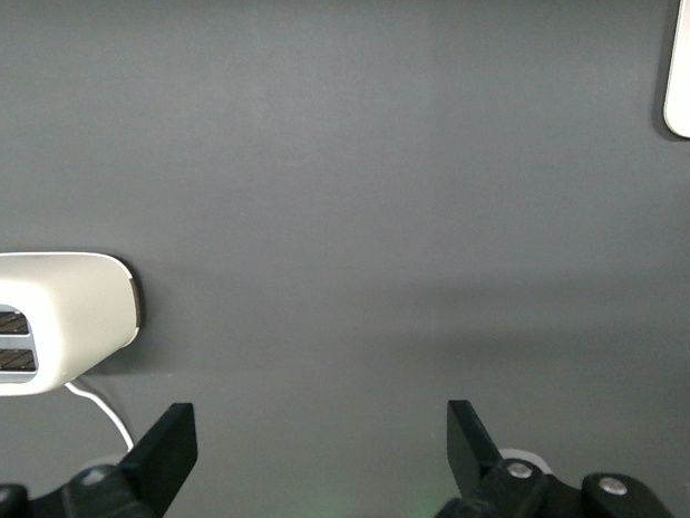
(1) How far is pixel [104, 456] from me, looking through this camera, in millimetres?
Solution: Approximately 656 millimetres
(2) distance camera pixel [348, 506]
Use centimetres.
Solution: Approximately 64.3 centimetres
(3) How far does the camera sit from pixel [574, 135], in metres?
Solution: Approximately 0.518 metres
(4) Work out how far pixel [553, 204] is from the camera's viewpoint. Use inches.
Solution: Approximately 21.1 inches
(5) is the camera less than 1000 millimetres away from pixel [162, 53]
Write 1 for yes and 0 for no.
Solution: 1
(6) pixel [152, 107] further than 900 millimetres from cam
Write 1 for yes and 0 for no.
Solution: 0
